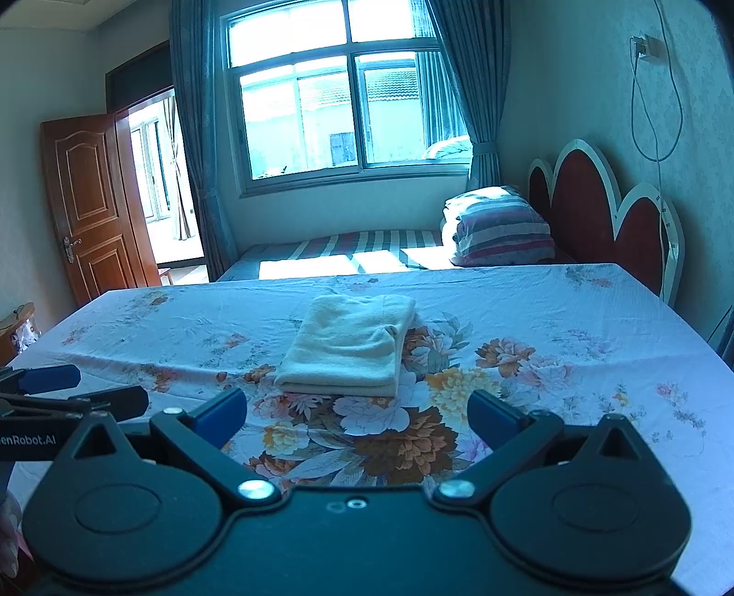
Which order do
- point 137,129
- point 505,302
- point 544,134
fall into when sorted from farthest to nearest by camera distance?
point 137,129, point 544,134, point 505,302

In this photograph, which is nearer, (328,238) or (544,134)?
(544,134)

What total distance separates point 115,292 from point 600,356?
4.754ft

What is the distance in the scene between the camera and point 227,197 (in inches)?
88.20

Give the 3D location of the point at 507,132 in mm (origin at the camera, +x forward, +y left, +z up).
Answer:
(1827, -965, 1151)

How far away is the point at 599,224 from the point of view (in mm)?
1187

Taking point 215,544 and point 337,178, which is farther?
point 337,178

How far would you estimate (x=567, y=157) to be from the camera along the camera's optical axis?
4.463 feet

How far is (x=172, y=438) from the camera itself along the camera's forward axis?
72 millimetres

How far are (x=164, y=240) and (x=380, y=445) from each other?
446.5 cm

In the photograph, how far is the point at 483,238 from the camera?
58.92 inches

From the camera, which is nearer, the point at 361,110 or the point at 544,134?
the point at 544,134

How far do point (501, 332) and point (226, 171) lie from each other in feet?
7.31

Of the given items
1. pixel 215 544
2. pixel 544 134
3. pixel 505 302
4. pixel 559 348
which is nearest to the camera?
pixel 215 544

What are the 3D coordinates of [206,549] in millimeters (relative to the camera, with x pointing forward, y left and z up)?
(41, 24, -38)

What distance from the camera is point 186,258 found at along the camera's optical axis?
3649 mm

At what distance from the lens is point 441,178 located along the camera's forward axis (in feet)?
6.89

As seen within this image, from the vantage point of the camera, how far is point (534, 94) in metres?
1.61

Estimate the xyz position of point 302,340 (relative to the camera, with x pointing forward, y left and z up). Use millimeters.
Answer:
(587, 97, -51)

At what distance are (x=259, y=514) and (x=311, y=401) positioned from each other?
45.7cm

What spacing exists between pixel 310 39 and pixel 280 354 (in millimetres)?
2331

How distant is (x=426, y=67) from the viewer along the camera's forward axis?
73.85 inches

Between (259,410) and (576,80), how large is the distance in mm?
1891
